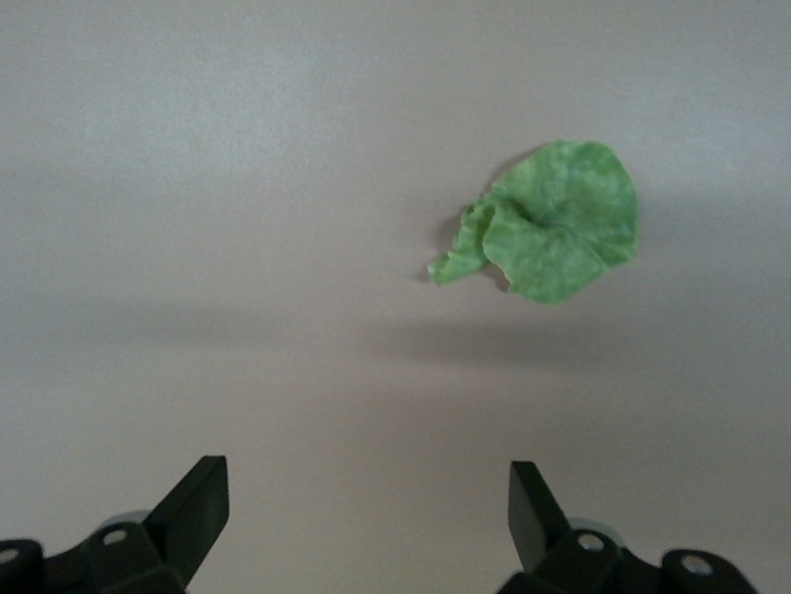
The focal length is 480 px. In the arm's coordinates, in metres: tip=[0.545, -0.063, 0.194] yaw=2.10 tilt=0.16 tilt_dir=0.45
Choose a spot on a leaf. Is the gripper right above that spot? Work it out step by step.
Leaf: pixel (556, 222)
Going straight down, the gripper lands at: (388, 319)
Gap right in the picture ≈ 0.120 m
Gap up in the picture ≈ 0.070 m
Picture right, in the arm's axes = (cos(yaw), sin(yaw)) = (cos(2.10), sin(2.10)) = (-0.505, 0.863)
Picture up, in the arm's axes = (-sin(yaw), cos(yaw)) = (-0.863, -0.505)
Move = gap right · picture right + gap up · picture up = 0.120 · (-0.505, 0.863) + 0.070 · (-0.863, -0.505) = (-0.121, 0.068) m
Target = tip + move = (0.545, -0.063) + (-0.121, 0.068) = (0.424, 0.005) m
Distance to move = √((-0.121)² + 0.068²) = 0.139 m
Lined up (within 0.02 m)? 0.139 ≥ 0.02, so no
